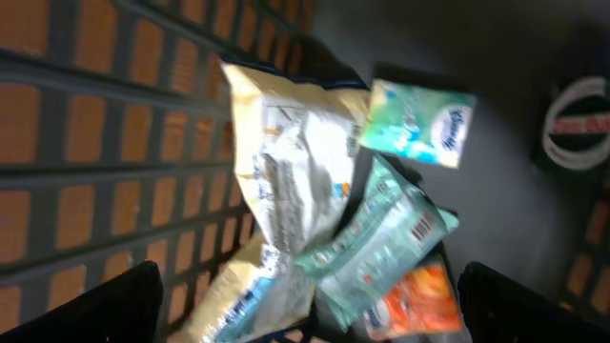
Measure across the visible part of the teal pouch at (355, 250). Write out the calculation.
Real size ≈ 10.9 cm
Edge pixels: (318, 289), (417, 187)
Size in pixels = √((417 − 318)² + (289 − 187)²) = 142 px
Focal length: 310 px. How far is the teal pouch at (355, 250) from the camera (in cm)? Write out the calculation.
Distance from the camera = focal length × real size ÷ size in pixels = 310 × 10.9 ÷ 142 = 23.8 cm
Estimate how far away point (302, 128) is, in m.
0.186
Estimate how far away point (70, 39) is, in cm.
10.7
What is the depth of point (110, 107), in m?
0.126
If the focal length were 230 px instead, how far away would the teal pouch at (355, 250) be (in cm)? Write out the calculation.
Distance from the camera = focal length × real size ÷ size in pixels = 230 × 10.9 ÷ 142 = 17.7 cm
